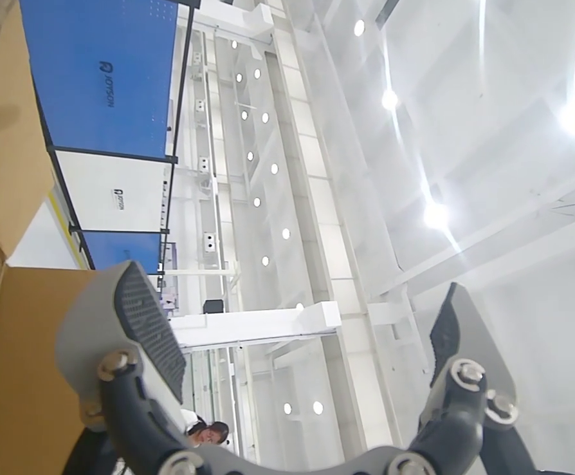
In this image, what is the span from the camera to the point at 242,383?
24.504 ft

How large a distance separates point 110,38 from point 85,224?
230.6 centimetres

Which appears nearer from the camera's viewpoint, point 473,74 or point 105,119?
point 105,119

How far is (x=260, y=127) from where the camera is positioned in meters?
8.71

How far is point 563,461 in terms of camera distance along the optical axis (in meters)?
3.17

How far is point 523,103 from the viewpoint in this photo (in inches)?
156.32

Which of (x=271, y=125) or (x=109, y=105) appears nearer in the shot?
(x=109, y=105)

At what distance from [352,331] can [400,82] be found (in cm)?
503.2

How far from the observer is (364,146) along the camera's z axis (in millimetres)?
6762

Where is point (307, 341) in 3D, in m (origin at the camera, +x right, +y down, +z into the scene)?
(0.497, 2.508, 7.210)

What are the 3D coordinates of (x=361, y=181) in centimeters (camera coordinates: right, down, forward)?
(161.0, -119.7, 673.7)

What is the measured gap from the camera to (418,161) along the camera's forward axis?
5567 mm

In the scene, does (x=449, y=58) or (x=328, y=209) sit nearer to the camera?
(x=449, y=58)

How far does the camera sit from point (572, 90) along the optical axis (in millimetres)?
3449

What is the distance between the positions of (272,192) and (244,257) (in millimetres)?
1869

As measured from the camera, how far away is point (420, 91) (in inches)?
215.82

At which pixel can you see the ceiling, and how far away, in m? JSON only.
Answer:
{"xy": [522, 156], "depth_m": 4.010}

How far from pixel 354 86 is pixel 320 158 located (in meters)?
1.66
